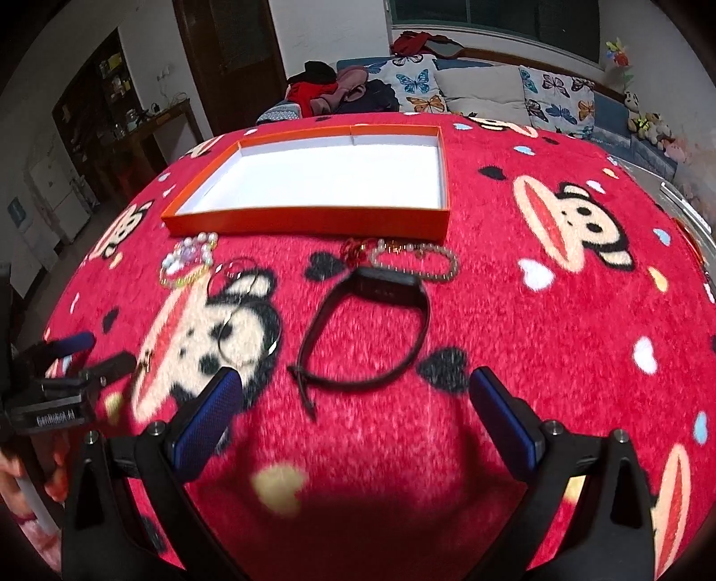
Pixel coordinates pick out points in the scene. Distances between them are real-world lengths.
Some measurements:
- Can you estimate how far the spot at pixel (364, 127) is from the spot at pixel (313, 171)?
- Approximately 94 mm.
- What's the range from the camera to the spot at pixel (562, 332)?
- Approximately 145 mm.
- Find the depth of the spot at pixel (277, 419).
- Approximately 134 mm.
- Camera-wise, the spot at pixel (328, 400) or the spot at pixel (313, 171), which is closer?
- The spot at pixel (328, 400).
